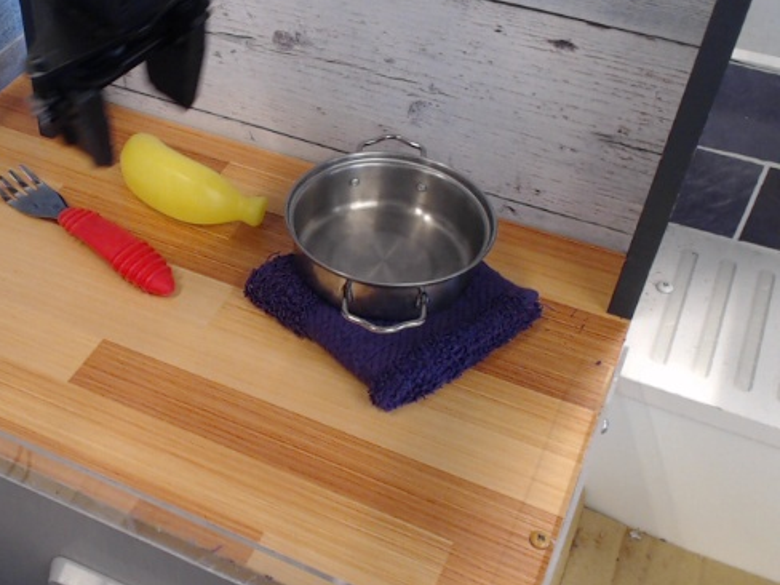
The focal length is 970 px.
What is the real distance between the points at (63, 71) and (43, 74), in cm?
0.9
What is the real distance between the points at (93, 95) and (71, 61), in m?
0.02
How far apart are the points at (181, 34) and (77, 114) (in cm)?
6.4
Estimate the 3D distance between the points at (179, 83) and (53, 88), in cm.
7.4
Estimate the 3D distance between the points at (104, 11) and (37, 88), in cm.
4.1
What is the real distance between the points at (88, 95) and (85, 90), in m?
0.002
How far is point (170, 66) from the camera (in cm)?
45.2
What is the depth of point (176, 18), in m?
0.43
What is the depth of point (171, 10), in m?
0.43
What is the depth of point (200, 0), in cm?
43.7
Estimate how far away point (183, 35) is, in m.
0.43
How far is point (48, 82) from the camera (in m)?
0.39
